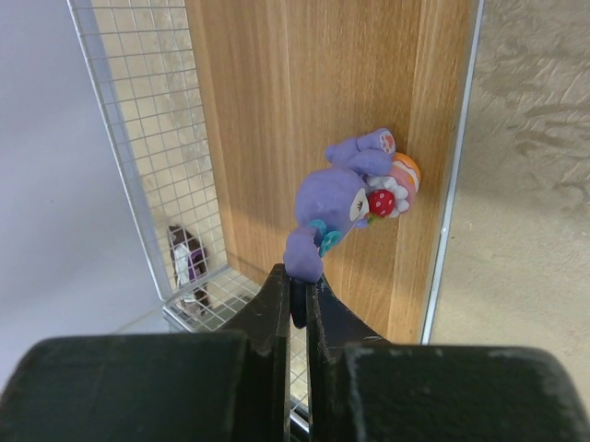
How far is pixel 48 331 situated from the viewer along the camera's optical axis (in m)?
0.451

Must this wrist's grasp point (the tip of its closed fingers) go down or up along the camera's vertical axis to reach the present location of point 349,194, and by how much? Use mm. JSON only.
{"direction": "up", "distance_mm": 30}

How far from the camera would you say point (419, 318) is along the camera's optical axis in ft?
0.702

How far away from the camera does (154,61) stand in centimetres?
31.2

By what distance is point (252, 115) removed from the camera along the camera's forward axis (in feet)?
0.788

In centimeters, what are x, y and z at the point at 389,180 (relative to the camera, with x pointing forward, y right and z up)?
(15.9, 3.8, 2.0)

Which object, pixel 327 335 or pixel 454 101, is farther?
pixel 454 101

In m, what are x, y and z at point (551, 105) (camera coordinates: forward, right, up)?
(0.141, 0.098, 0.048)

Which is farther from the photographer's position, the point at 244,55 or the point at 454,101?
the point at 244,55

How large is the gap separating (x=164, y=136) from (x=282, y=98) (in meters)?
0.185

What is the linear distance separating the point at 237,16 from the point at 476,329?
23.0 cm

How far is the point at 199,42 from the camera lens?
24.6cm

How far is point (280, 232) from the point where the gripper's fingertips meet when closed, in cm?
12.2

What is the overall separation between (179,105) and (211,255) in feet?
0.509

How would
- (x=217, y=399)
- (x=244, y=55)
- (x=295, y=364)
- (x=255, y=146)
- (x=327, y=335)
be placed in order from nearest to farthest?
(x=217, y=399)
(x=327, y=335)
(x=244, y=55)
(x=255, y=146)
(x=295, y=364)

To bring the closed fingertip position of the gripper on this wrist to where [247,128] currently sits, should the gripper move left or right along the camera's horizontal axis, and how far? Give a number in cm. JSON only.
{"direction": "left", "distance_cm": 3.6}

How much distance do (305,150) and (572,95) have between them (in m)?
0.132

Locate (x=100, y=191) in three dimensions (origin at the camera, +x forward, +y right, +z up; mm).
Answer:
(437, -246, 43)

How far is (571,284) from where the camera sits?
0.532ft

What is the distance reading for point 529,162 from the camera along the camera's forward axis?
15.4 cm

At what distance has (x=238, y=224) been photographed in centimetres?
30.4

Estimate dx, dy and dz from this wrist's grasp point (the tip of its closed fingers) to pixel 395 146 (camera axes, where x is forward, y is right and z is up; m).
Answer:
(0.029, 0.048, 0.057)

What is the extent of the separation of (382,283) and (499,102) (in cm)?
11.7

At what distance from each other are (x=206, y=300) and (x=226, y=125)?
0.255 metres

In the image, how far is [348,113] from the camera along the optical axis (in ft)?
0.622

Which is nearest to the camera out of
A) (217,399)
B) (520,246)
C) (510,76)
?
(217,399)
